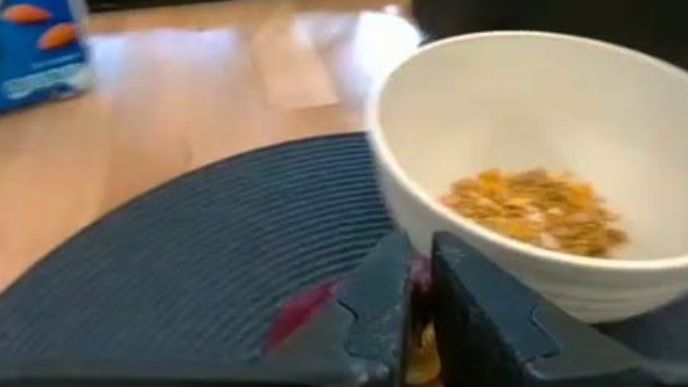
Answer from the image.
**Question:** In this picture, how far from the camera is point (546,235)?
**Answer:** 23.7 centimetres.

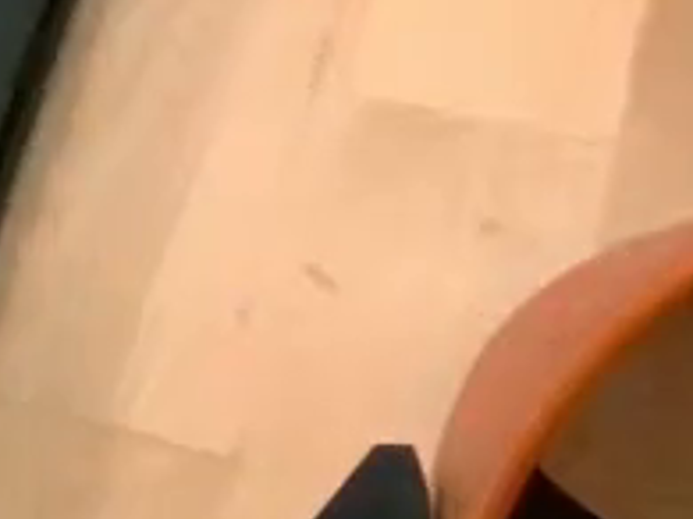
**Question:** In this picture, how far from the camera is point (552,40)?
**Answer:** 20.2 centimetres.

